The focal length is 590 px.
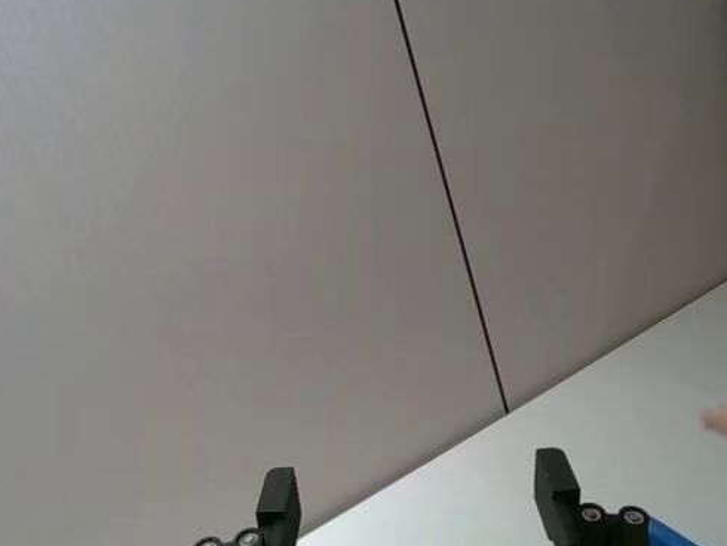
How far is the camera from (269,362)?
1.553ft

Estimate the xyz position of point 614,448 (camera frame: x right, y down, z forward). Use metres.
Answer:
(0.217, 0.152, 0.490)

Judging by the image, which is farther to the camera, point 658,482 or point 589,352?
point 589,352

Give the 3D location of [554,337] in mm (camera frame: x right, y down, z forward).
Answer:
(201, 68, 605)

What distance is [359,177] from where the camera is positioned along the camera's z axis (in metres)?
0.491

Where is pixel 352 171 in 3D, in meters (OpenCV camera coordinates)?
(-0.009, -0.084, 0.488)

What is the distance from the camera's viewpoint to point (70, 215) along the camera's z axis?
0.402 m

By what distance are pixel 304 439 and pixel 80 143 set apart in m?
0.283

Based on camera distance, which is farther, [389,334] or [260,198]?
[389,334]

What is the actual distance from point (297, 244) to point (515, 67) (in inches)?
10.52

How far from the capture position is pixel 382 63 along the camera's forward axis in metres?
0.489

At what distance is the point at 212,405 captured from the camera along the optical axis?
1.497 feet

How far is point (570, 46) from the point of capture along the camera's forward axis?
561mm

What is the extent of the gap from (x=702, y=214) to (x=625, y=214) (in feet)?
0.405

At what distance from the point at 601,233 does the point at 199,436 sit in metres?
0.444

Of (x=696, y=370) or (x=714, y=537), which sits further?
(x=696, y=370)

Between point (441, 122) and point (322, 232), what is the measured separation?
0.485ft

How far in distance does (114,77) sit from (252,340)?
0.212 meters

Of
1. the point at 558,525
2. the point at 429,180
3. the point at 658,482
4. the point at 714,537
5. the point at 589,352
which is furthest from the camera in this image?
the point at 589,352

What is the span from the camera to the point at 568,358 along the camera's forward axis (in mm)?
618

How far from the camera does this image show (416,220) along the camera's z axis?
51.9 centimetres

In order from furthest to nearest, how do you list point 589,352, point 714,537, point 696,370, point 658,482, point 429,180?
1. point 589,352
2. point 696,370
3. point 429,180
4. point 658,482
5. point 714,537

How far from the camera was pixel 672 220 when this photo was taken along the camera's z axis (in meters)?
0.648
